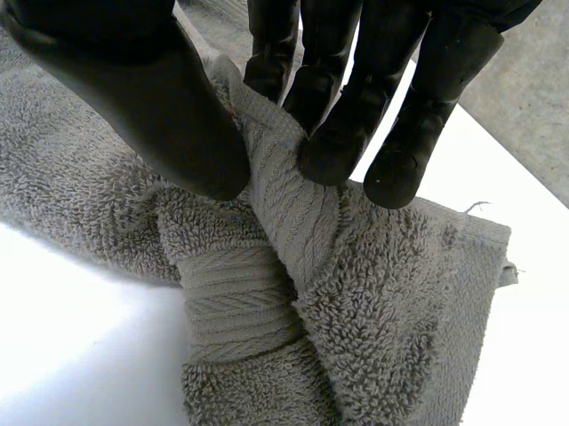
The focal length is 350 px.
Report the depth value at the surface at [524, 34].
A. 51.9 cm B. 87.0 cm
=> A
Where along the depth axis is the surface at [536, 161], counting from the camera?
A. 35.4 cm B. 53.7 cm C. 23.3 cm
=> B
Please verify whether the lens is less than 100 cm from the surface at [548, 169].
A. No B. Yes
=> B
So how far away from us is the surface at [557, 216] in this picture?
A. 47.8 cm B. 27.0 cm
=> A
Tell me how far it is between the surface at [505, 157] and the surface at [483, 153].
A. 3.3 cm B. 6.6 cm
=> B
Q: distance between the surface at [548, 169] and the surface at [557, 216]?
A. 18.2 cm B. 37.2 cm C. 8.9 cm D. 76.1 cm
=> C
